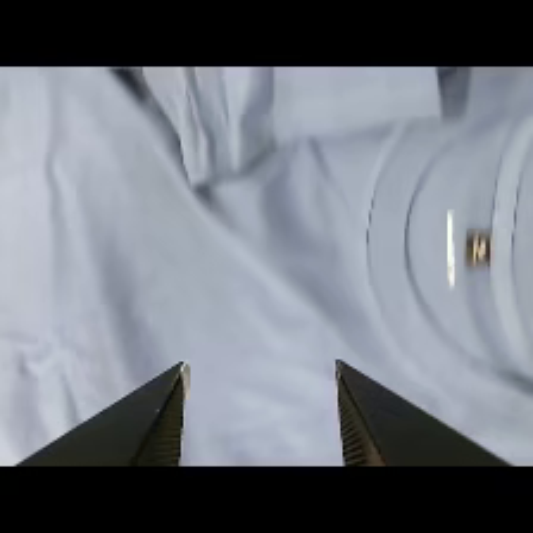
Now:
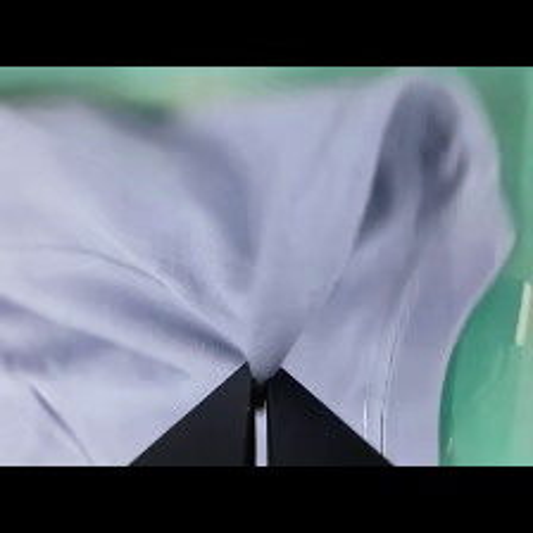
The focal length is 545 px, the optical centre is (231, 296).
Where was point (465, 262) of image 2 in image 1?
out of view
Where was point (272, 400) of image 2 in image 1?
on the gripper
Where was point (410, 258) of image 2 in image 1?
out of view
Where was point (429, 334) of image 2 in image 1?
out of view
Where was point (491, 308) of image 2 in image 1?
out of view
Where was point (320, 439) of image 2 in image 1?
on the gripper
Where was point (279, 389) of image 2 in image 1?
on the gripper
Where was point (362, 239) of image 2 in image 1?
out of view
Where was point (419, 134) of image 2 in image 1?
out of view
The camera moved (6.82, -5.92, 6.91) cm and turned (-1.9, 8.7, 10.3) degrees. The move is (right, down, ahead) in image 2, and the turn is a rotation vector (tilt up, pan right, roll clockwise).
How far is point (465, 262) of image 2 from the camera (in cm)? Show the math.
In image 1: out of view, so can't triangulate
Depth by eye ≈ 20.7 cm
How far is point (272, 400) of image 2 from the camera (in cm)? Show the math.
In image 1: it moves with the camera, so can't triangulate
Depth by eye ≈ 14.5 cm
